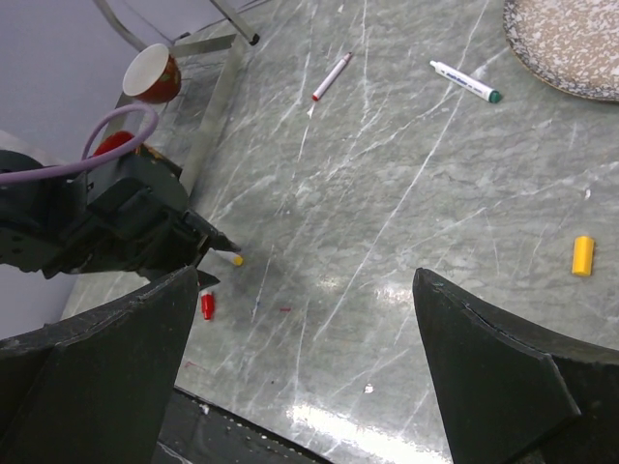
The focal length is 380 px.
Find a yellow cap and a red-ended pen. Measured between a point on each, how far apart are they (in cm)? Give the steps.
Yellow cap: pixel (581, 255), depth ≈ 30.2 cm
Red-ended pen: pixel (332, 76), depth ≈ 55.1 cm
Offset across the image ≈ 30.9 cm
Depth offset = 55.1 − 30.2 = 24.9 cm
Distance = √(offset across the image² + depth offset²) = √(30.9² + 24.9²) = 39.7 cm
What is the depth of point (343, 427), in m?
0.366
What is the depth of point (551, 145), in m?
0.355
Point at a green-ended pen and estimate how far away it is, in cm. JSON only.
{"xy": [464, 81], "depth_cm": 42.4}
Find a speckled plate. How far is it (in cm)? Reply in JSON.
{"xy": [571, 48], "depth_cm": 36.9}
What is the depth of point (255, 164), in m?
0.582
